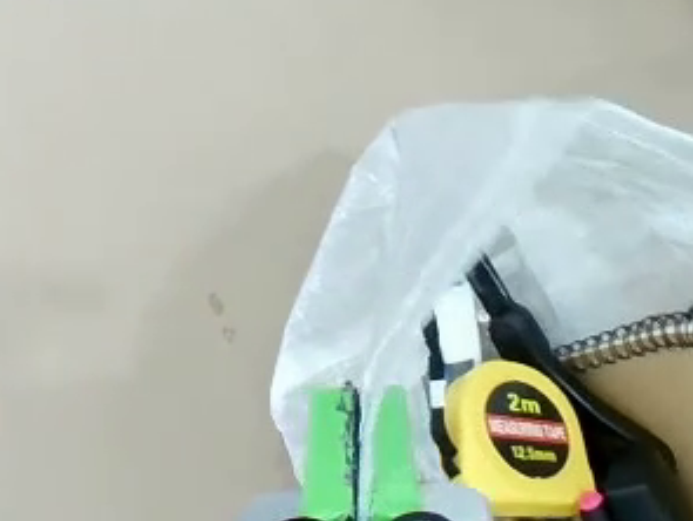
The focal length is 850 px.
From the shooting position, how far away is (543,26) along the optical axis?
392mm

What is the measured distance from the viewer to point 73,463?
35.0 centimetres

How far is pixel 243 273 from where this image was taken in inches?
14.42

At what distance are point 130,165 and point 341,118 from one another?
0.096 metres

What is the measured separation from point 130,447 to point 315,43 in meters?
0.197

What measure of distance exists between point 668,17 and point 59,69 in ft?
0.978

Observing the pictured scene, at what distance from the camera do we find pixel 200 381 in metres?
0.360

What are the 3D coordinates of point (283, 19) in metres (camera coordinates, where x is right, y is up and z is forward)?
(-0.030, 0.110, 0.378)

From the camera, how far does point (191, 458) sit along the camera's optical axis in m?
0.357

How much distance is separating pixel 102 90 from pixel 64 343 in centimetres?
11.3

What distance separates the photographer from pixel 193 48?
372 mm

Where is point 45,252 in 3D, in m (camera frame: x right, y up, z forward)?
(-0.131, 0.003, 0.357)

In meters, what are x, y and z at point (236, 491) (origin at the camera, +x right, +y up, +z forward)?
(-0.048, -0.100, 0.357)

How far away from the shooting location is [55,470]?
0.349m

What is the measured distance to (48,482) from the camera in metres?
0.348

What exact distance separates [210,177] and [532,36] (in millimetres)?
166

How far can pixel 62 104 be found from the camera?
363 mm

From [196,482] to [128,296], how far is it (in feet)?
0.278
